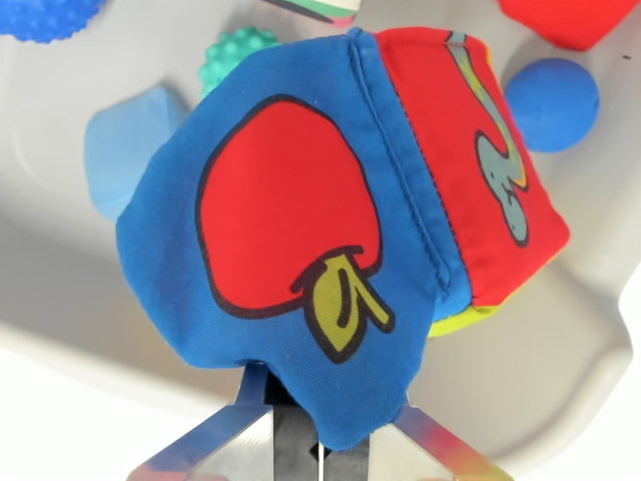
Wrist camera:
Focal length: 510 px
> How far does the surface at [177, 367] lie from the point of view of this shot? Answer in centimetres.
33.1 centimetres
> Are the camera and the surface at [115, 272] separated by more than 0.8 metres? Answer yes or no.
no
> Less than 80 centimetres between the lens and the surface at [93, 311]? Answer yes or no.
yes
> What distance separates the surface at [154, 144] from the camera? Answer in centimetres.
34.5 centimetres
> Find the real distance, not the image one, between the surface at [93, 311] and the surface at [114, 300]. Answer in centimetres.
1.9 centimetres
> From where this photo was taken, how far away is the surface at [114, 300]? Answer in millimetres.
368 millimetres
